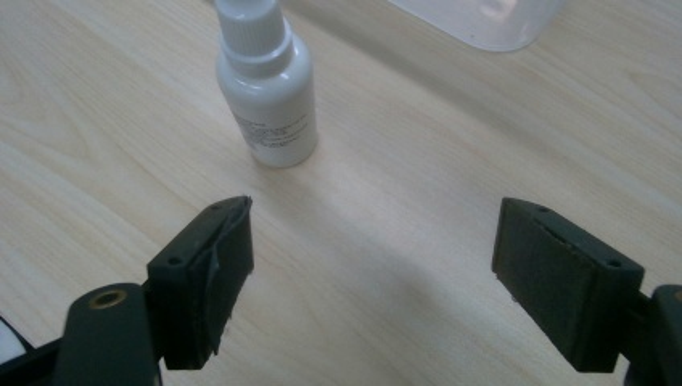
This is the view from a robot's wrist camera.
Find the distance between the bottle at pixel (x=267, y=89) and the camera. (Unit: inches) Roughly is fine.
I'd say 4 inches.
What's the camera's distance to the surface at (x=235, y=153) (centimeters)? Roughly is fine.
Roughly 15 centimeters from the viewpoint.
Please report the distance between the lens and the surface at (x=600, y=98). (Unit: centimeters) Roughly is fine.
17 centimeters, roughly.
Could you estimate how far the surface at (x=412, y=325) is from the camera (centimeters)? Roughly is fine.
The surface at (x=412, y=325) sits about 13 centimeters away.
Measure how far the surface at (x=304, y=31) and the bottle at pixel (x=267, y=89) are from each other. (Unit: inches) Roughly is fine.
That's roughly 3 inches.
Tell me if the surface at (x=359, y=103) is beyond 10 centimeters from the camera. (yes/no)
yes
